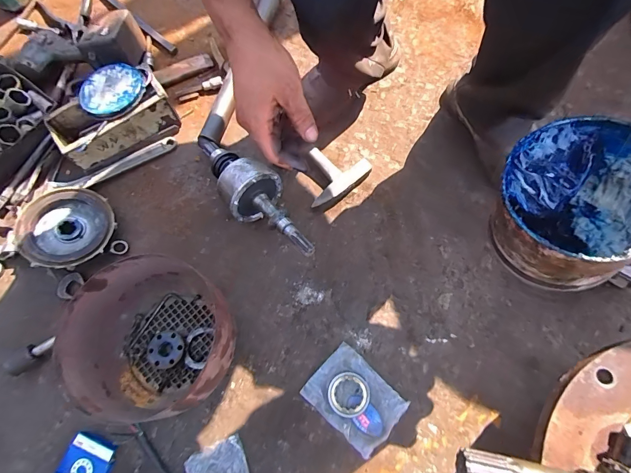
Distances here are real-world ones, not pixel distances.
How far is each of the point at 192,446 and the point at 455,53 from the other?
874mm

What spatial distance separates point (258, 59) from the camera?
36.1cm

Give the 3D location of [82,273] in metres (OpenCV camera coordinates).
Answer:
(-0.401, 0.063, 0.620)

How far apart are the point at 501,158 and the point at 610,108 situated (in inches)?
11.63

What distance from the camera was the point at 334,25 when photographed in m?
0.447

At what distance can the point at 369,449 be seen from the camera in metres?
0.491

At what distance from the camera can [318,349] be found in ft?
1.829

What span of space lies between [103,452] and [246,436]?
0.196 meters

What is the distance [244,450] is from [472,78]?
0.644m

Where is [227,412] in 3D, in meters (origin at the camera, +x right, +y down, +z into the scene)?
(-0.131, 0.262, 0.535)

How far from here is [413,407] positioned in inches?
20.46

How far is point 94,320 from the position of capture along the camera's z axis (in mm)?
521

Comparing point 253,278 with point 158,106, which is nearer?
point 253,278

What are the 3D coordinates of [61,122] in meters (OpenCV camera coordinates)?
(-0.467, -0.209, 0.664)

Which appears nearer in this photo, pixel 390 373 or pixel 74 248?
pixel 390 373

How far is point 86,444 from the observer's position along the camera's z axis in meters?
0.506

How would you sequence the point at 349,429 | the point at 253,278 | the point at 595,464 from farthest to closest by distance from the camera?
the point at 253,278, the point at 349,429, the point at 595,464

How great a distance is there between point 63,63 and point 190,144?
0.355 m

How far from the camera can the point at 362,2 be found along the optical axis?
0.451 meters

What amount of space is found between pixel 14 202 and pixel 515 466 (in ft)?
2.765

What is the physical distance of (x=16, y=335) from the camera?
1.885ft

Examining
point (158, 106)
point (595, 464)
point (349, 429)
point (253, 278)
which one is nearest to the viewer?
point (595, 464)

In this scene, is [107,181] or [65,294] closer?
[65,294]
